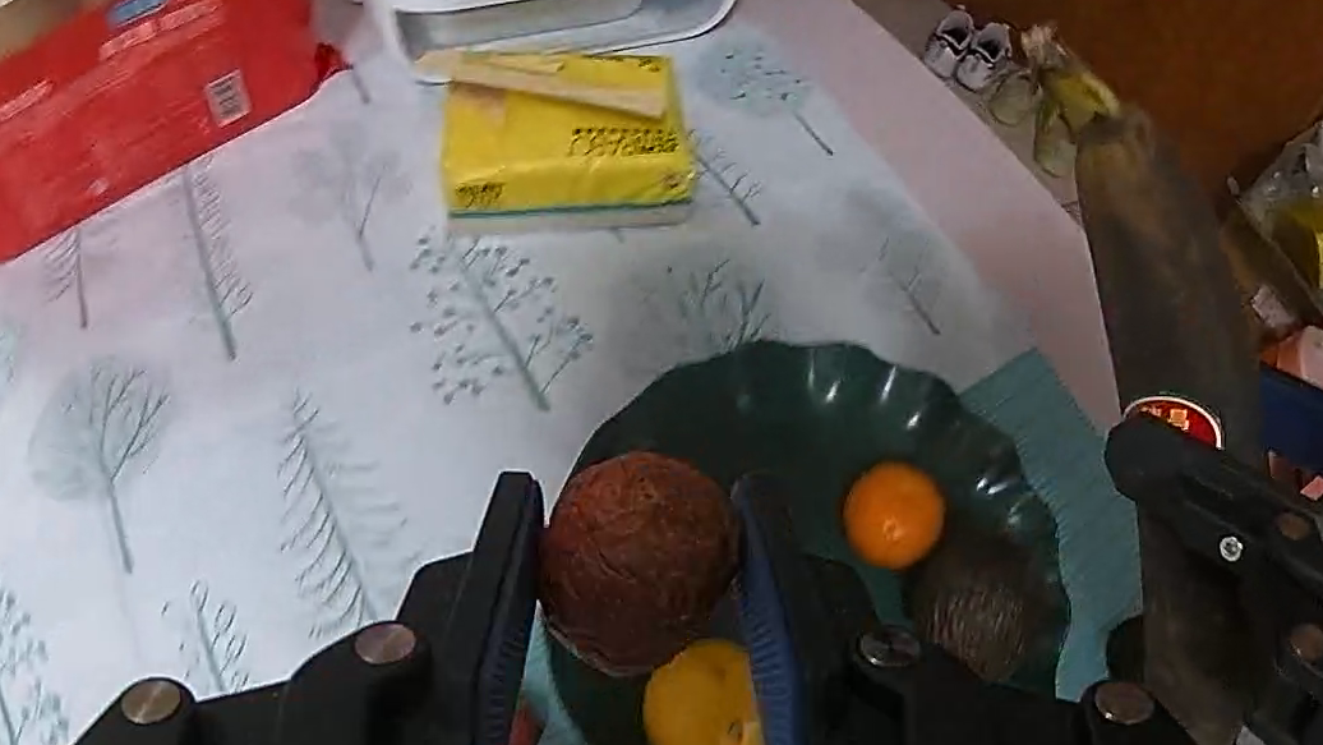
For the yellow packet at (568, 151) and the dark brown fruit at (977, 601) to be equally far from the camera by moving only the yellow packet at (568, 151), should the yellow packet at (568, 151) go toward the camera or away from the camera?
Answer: Toward the camera
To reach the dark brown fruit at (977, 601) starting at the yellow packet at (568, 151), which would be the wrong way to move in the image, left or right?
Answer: Left
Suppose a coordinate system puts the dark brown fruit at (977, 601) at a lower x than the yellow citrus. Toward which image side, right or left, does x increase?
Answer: Left
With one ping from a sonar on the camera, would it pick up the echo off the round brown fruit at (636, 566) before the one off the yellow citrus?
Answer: Yes
